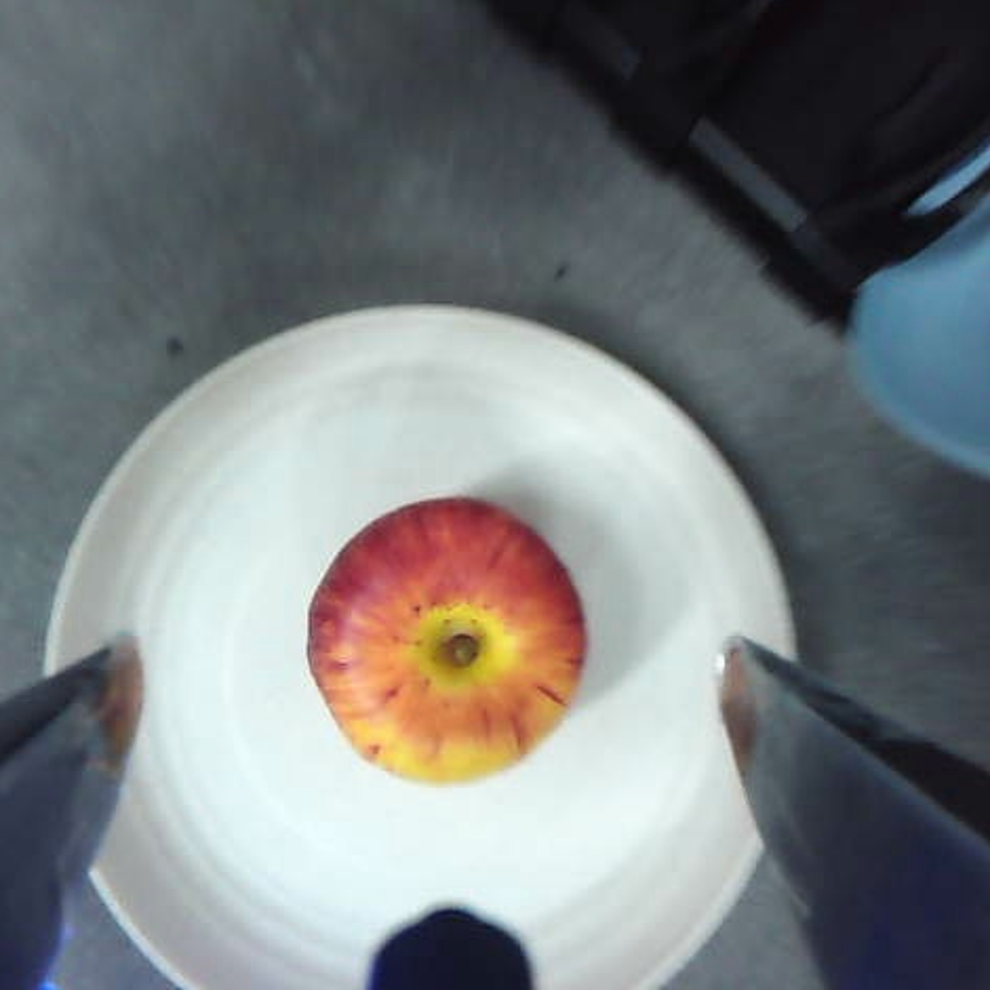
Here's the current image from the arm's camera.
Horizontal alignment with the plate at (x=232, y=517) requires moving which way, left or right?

Left, I think.

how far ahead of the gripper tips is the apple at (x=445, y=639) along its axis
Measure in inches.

About 2.8 inches along the axis.

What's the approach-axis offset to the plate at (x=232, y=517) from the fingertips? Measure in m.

I'd say 0.138 metres.

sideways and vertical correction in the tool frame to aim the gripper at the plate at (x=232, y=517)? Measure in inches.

Move the gripper 2.3 inches to the left and 1.4 inches down.

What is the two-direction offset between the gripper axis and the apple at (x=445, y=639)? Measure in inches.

Aligning the claw with the apple at (x=445, y=639) in the end effector's frame takes 0.1 inches to the right and 1.5 inches down.

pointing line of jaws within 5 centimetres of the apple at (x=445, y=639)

yes

